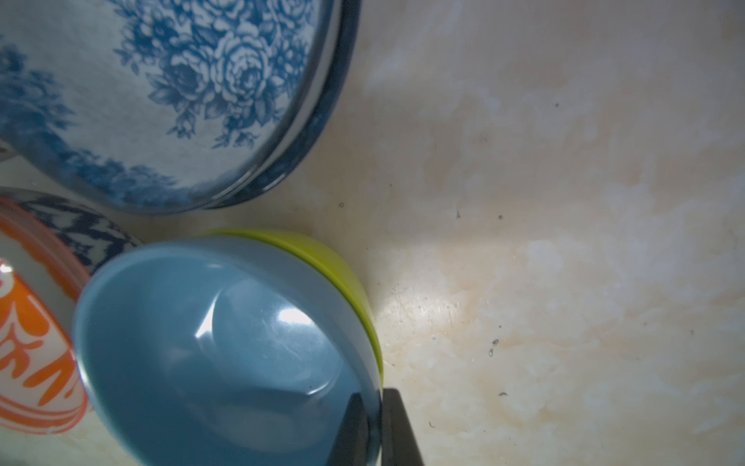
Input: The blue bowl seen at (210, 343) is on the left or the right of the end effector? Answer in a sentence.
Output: Horizontally, the blue bowl seen at (210, 343) is offset from the gripper to the left.
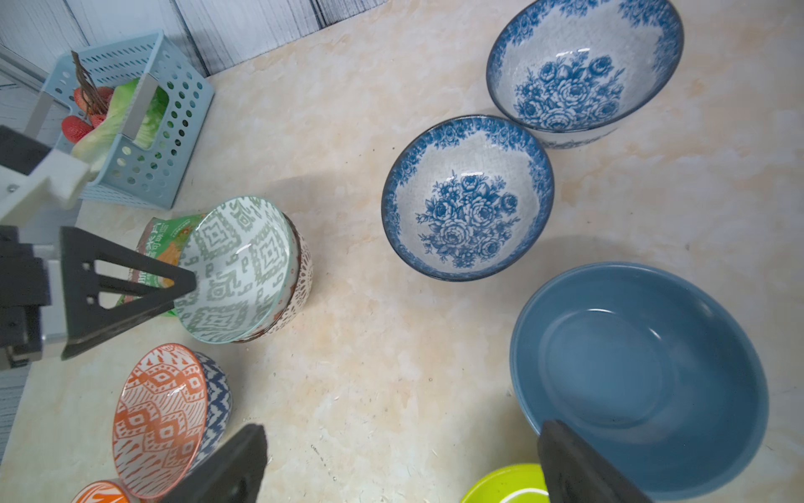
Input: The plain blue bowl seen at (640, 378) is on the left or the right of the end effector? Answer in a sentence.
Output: Horizontally, the plain blue bowl seen at (640, 378) is offset from the gripper to the right.
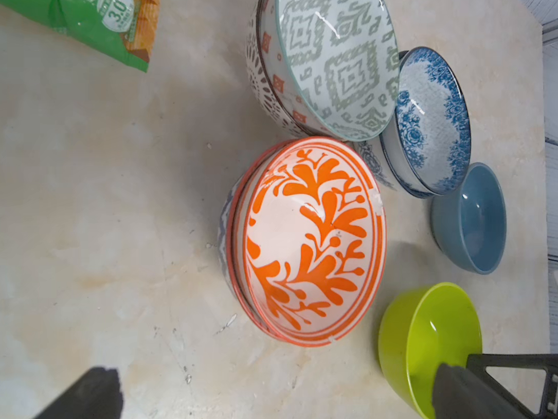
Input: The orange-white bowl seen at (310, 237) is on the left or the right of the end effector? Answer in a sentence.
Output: Horizontally, the orange-white bowl seen at (310, 237) is offset from the gripper to the right.
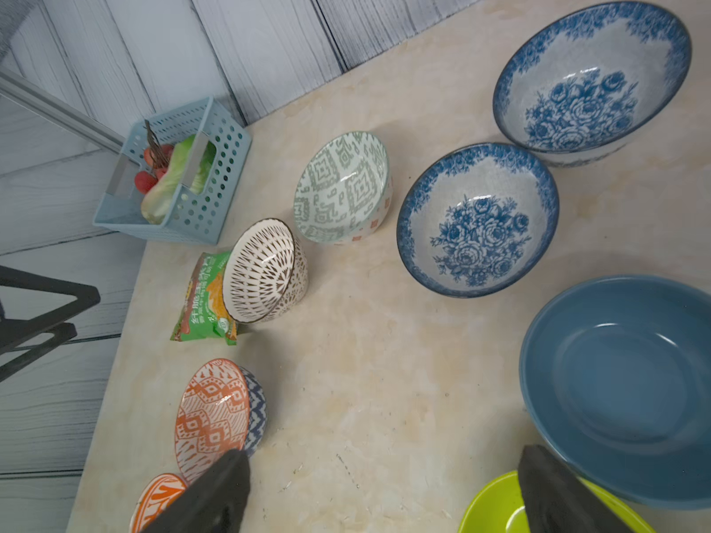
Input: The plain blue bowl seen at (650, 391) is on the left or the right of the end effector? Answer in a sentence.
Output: Horizontally, the plain blue bowl seen at (650, 391) is offset from the gripper to the right.
